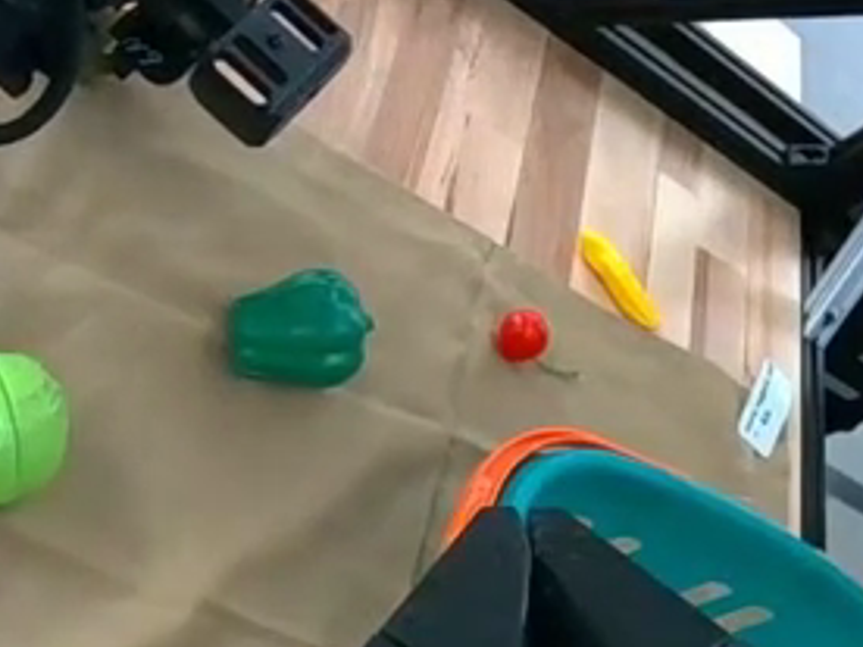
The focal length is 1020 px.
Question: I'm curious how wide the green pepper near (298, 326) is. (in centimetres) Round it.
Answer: 6 cm

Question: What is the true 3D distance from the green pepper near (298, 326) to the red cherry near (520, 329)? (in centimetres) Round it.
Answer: 13 cm

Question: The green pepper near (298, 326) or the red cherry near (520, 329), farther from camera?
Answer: the red cherry

